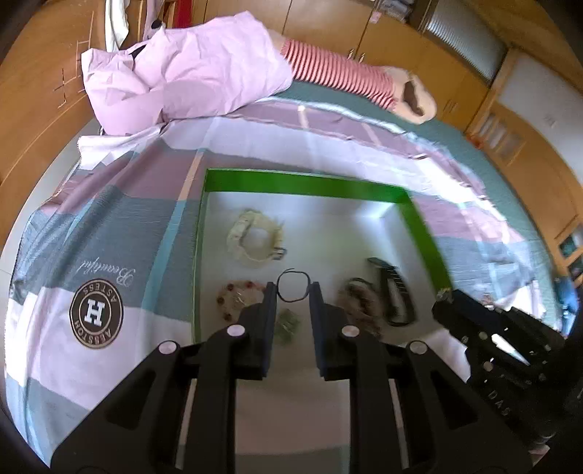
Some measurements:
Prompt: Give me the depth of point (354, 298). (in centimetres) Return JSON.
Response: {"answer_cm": 25.0}

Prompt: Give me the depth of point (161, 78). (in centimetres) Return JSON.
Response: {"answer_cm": 33.0}

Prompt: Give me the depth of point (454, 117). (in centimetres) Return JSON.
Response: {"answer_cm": 110.7}

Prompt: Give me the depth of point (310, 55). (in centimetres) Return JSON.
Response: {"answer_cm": 67.9}

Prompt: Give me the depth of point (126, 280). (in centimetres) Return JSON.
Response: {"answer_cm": 19.6}

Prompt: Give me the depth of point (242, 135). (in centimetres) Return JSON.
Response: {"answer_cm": 40.6}

